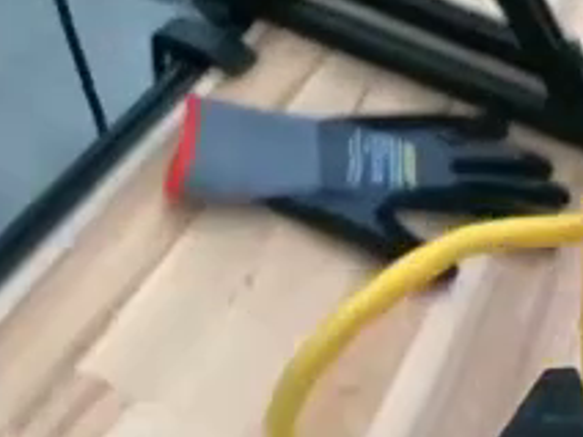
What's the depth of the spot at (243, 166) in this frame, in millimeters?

492

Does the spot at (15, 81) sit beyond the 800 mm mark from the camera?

Yep

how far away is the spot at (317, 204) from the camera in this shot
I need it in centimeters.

49.0

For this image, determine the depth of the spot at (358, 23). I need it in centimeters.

59.5

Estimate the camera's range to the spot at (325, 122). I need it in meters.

0.527

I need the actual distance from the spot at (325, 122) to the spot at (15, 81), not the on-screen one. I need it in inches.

49.7

